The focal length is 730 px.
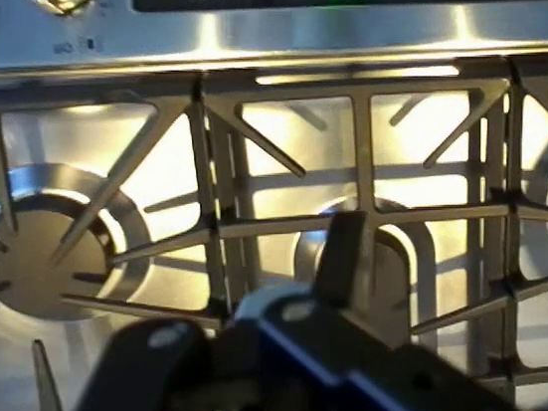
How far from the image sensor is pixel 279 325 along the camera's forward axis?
0.381ft

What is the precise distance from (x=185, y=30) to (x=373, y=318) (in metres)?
0.270

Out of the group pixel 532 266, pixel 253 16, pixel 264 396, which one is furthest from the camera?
pixel 532 266

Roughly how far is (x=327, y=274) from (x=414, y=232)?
44.5 cm

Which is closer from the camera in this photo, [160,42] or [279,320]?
[279,320]

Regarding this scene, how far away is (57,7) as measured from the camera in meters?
0.501

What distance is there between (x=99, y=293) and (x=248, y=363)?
1.604ft

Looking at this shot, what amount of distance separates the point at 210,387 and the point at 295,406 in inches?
0.51

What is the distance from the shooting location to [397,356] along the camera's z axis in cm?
9.9

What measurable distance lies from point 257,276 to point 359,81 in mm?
179

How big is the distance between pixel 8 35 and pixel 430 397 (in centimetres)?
48.0

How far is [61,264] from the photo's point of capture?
1.852ft

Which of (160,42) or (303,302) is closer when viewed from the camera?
(303,302)

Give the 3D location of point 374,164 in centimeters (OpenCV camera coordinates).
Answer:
(7.6, -3.1, 54.7)

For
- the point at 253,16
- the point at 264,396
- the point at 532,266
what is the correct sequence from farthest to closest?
the point at 532,266 > the point at 253,16 > the point at 264,396

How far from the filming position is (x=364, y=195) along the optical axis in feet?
1.774

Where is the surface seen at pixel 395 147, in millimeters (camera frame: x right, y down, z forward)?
(91, -43, 543)

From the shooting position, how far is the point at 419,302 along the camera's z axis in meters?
0.594

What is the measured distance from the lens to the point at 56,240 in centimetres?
55.8

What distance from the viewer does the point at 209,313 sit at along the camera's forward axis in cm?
59.4

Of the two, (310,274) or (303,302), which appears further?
(310,274)

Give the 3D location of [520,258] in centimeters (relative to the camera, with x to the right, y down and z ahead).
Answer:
(19.9, 4.4, 57.1)

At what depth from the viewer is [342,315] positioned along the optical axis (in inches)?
4.63
